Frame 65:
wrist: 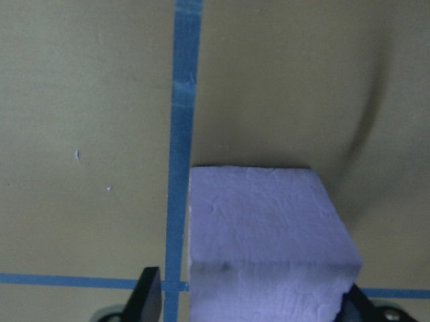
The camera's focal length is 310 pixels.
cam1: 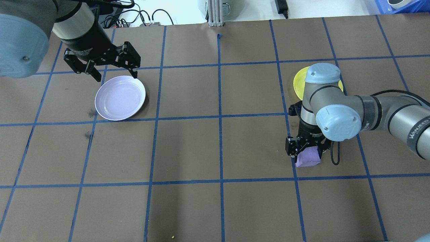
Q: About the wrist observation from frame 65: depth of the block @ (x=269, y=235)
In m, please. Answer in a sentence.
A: Its depth is about 0.114 m.
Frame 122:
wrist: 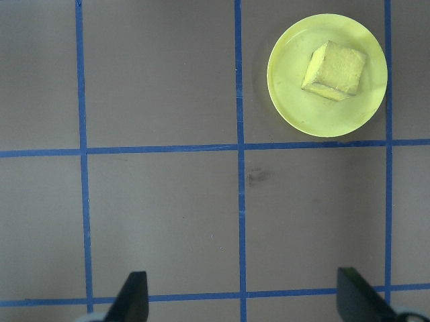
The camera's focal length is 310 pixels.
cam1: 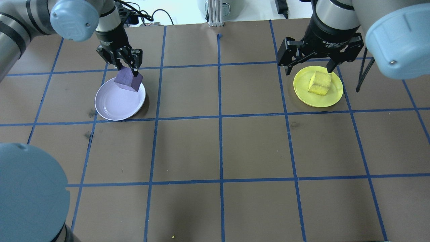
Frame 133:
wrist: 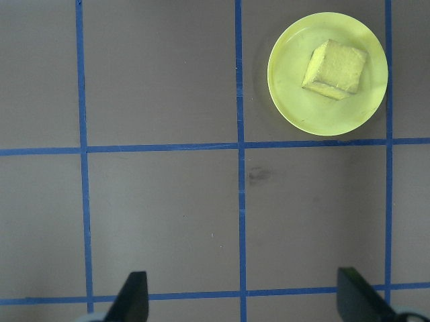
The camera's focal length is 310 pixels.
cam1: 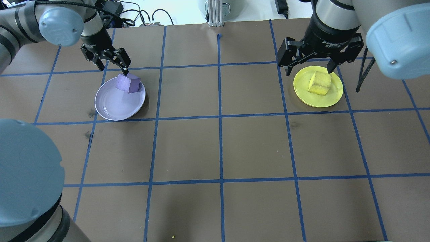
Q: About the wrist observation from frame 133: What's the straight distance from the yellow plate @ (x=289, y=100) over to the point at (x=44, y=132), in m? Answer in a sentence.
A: They're about 0.380 m apart.
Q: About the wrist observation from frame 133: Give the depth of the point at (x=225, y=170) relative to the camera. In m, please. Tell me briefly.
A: Looks like 0.487 m.
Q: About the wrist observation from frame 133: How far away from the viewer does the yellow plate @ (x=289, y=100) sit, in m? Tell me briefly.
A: 0.481 m from the camera.
